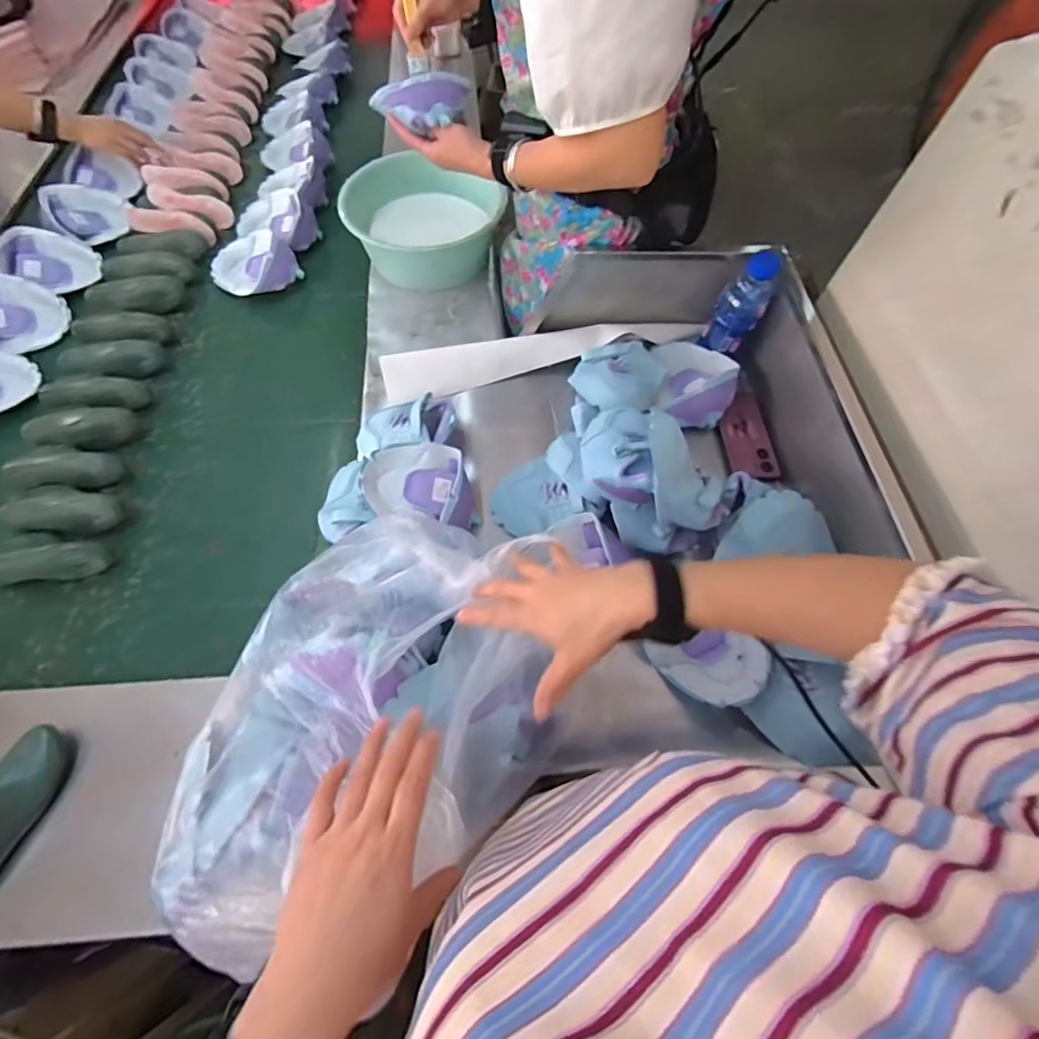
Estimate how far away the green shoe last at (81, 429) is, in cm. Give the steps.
Edges: (20, 429), (142, 429)
Physical span: about 19.5 cm
Span in the image = 142 - 20 = 122 px
Focal length: about 520 px
Depth = focal length * physical span / span in the image = 520 * 19.5 / 122 = 83.1 cm
